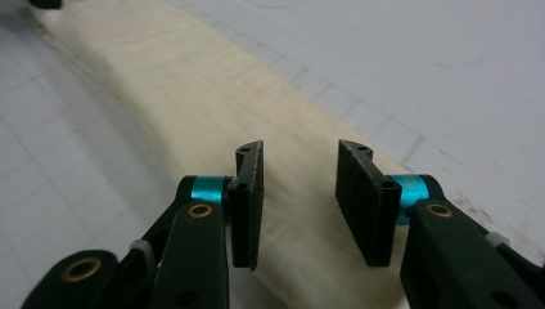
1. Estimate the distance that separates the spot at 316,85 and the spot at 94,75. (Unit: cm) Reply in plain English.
The spot at 316,85 and the spot at 94,75 sit about 13.7 cm from each other.
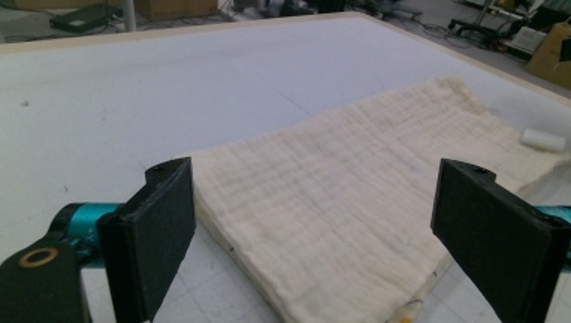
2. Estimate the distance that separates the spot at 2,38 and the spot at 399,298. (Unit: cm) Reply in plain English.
The spot at 2,38 and the spot at 399,298 sit about 187.5 cm from each other.
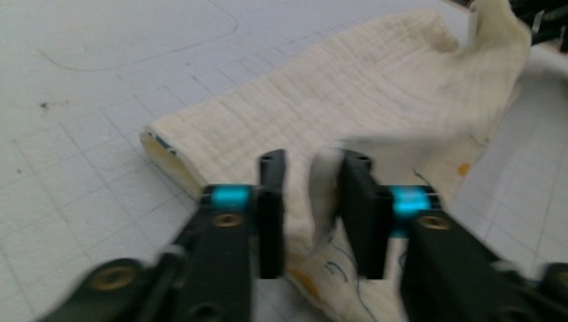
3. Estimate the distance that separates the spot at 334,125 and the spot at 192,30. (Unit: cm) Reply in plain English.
The spot at 334,125 and the spot at 192,30 sit about 14.1 cm from each other.
